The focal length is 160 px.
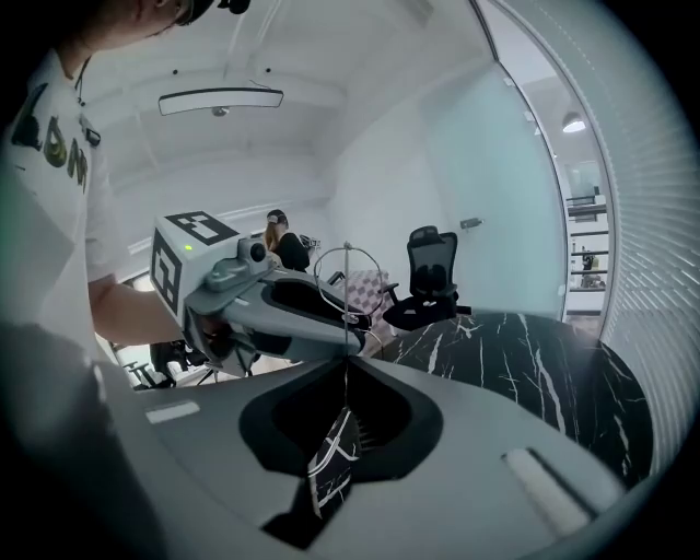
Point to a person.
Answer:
(280,235)

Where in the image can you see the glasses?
[346, 317]

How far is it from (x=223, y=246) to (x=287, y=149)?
3.522m

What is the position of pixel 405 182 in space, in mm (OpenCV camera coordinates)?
(651, -1091, 1696)

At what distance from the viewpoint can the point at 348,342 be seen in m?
0.108

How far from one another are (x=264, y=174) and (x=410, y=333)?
120.06 inches

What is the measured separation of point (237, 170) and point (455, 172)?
3.010 m

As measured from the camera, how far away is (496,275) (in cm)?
126.7

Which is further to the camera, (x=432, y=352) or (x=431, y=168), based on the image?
(x=431, y=168)

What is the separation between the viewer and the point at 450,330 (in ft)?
1.791

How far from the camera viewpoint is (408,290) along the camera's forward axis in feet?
7.069

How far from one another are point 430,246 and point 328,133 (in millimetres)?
2609

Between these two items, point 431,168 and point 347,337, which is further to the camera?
point 431,168

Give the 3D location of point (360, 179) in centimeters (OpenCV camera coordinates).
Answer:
(16.8, -141.1, 220.1)

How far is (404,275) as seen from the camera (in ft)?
7.111

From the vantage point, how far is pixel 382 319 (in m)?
1.713

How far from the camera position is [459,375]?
1.158 ft

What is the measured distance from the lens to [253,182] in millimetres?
2209

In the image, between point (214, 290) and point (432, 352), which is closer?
point (214, 290)
